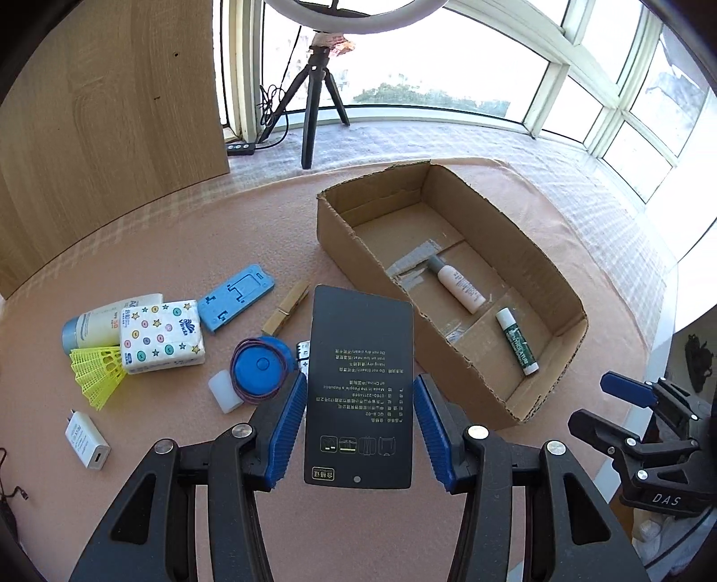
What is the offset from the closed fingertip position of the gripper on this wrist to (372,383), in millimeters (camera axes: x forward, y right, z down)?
(-7, 6, 1)

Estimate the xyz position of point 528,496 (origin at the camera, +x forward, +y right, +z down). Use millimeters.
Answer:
(60, 54, 61)

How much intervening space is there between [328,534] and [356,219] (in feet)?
1.00

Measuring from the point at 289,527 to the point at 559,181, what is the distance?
83.3cm

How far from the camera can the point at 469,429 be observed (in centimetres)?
7.8

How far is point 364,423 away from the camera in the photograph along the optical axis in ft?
0.38

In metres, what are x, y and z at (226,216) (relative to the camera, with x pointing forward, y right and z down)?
(0.295, -0.161, -0.108)

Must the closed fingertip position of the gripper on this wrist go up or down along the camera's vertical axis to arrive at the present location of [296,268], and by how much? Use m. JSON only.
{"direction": "up", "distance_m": 0.071}

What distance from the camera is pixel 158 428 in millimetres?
170

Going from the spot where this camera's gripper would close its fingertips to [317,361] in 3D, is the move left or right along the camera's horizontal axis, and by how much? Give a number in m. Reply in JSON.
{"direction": "left", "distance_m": 0.020}

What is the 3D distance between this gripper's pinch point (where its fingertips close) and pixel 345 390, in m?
0.01

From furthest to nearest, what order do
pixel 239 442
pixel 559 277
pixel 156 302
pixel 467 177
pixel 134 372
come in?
pixel 467 177
pixel 559 277
pixel 156 302
pixel 134 372
pixel 239 442

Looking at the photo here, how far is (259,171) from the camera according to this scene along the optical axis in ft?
1.15

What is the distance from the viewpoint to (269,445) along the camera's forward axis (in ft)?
0.24

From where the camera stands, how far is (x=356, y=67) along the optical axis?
0.42m

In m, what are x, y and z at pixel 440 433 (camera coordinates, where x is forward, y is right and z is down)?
(0.080, 0.026, 0.042)

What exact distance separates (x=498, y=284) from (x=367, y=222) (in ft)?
0.55

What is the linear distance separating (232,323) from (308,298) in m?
0.07

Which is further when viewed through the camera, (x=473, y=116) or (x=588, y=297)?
(x=473, y=116)

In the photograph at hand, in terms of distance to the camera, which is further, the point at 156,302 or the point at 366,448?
the point at 156,302

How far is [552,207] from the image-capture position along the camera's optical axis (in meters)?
0.42

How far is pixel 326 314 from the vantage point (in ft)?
0.44

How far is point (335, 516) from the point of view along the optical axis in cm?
16.0

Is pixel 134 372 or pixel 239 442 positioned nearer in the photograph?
pixel 239 442

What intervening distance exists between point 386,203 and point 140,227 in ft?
1.09

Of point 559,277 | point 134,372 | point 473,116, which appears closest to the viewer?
point 134,372

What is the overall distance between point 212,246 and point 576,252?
0.55 metres
